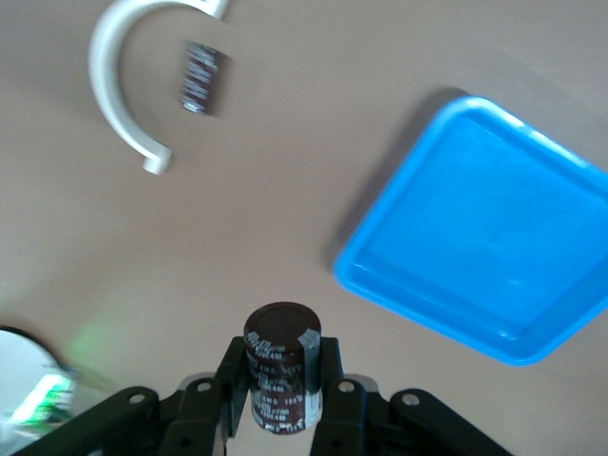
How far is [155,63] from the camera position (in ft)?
1.234

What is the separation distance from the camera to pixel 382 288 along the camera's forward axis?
1.566 ft

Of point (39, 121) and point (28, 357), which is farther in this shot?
point (28, 357)

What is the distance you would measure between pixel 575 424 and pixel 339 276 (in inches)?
20.49

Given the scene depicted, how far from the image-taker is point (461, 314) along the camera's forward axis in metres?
0.503

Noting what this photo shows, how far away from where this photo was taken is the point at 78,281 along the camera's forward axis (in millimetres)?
519

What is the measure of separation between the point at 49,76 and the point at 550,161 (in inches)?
21.23

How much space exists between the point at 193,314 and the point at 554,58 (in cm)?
53.4

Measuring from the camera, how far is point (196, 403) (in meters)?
0.109

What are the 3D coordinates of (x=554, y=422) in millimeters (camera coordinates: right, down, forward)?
(419, 322, 619)

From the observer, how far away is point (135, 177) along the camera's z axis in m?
0.438

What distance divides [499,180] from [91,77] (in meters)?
0.459

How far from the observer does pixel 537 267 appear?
470 millimetres

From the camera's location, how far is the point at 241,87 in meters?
0.384

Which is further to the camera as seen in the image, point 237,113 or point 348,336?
point 348,336

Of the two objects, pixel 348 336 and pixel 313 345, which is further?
pixel 348 336

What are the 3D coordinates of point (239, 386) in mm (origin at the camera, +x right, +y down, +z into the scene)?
(-25, 57, 136)

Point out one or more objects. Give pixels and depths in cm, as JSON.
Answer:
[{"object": "small dark component", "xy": [202, 79], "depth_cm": 35.5}, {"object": "electrolytic capacitor", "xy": [280, 381], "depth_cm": 13.3}, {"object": "white curved hook", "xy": [104, 80], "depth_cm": 37.0}]
